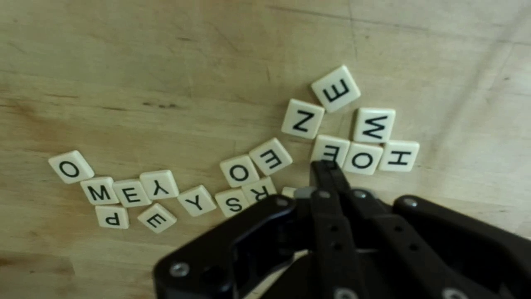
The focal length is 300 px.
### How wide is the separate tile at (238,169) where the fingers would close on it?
0.7 in

